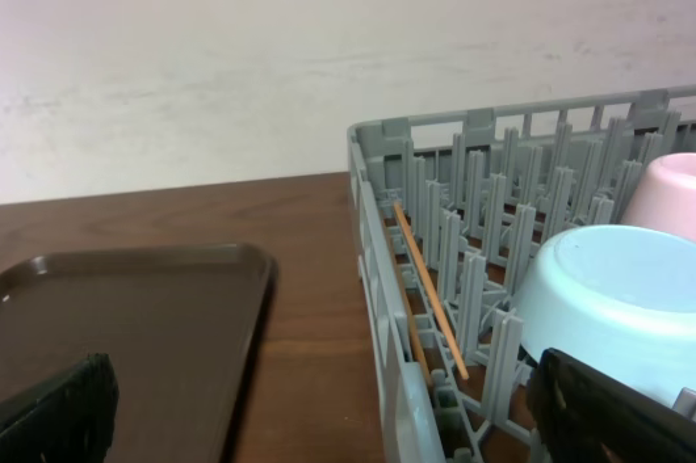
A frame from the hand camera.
Input: how far is the hand from the pink cup at the finger tips
In m, please. Return JSON.
Output: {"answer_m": 0.301}
Input: Find the depth of the chopstick at pixel (397, 207). In m, please. Return JSON.
Output: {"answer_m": 0.473}
Input: How far are the gripper fingertips from the brown tray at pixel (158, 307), in m? Return JSON.
Output: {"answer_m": 0.336}
Input: If I wanted my jaws lined up with the chopstick at pixel (397, 207), how far would I slide sideways, in m? Return JSON. Use signs: + is left.
Output: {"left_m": -0.087}
